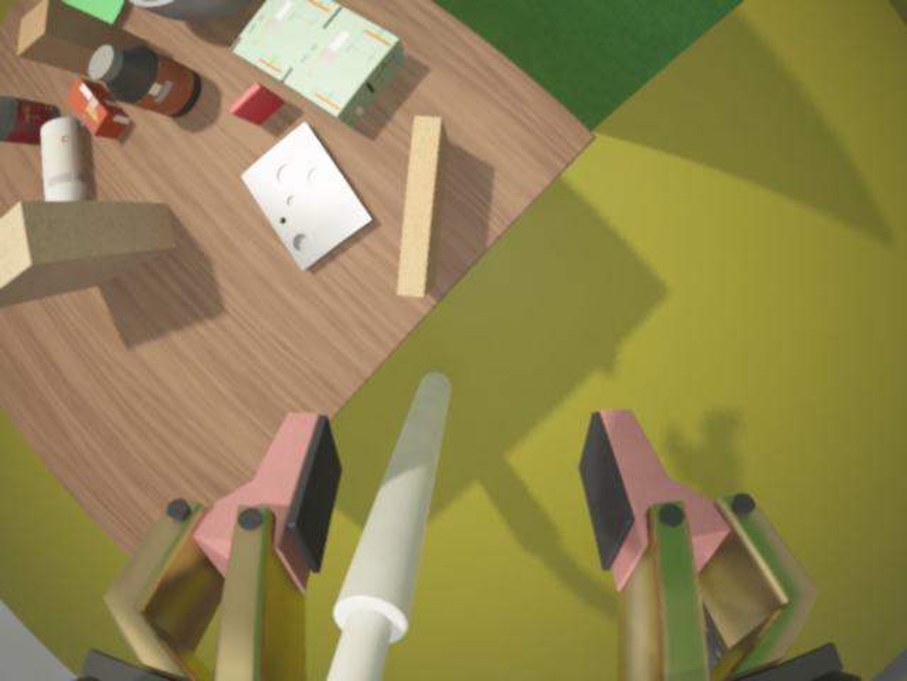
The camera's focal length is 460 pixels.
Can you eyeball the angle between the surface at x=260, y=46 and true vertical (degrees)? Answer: 90
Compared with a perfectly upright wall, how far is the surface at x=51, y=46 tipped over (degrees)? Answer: 0
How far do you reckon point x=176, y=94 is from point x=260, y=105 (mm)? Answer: 94
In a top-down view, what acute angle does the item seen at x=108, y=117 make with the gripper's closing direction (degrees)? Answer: 46
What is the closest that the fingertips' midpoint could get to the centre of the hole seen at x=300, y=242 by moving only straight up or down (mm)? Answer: 154
